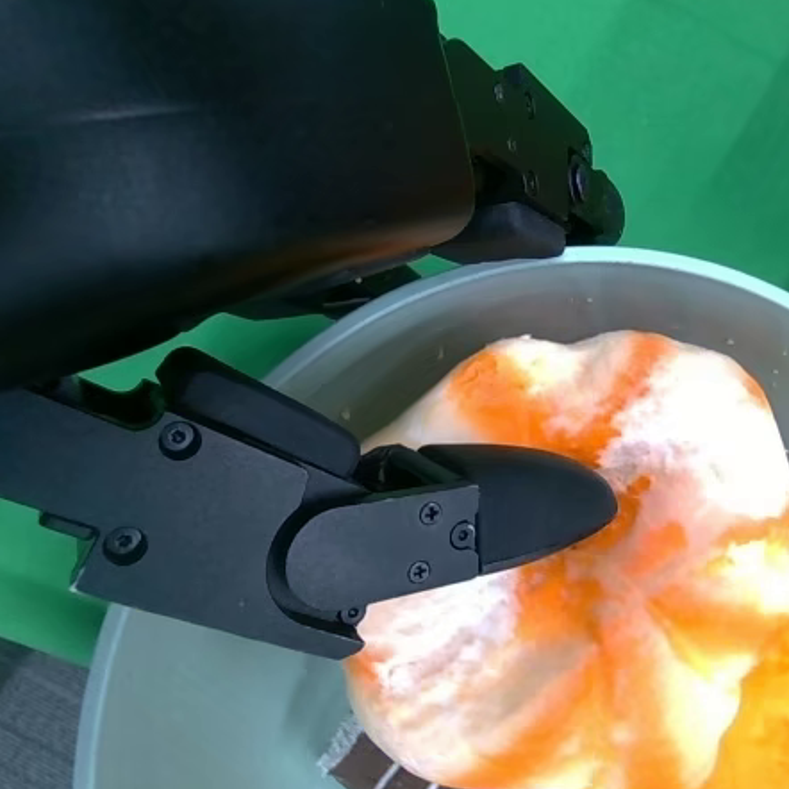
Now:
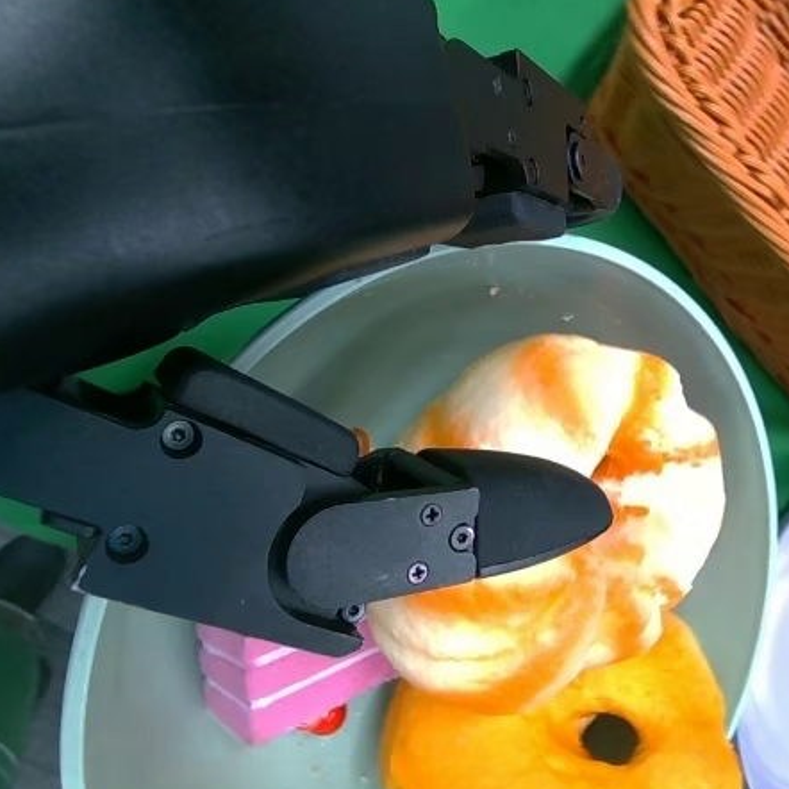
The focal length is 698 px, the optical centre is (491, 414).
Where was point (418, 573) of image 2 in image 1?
moved
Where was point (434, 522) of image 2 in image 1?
moved
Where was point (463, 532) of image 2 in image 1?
moved
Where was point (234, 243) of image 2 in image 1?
on the gripper
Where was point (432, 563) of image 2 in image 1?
moved
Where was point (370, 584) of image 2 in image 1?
on the gripper
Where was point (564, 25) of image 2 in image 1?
out of view
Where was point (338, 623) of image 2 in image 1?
on the gripper
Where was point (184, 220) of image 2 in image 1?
on the gripper
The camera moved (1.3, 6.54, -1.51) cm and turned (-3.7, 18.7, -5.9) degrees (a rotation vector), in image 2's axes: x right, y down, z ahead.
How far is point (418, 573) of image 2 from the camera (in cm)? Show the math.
Same point in image 1: it moved, so can't triangulate
Estimated depth ≈ 11.6 cm
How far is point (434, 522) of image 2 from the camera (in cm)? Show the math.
Same point in image 1: it moved, so can't triangulate
Estimated depth ≈ 11.5 cm
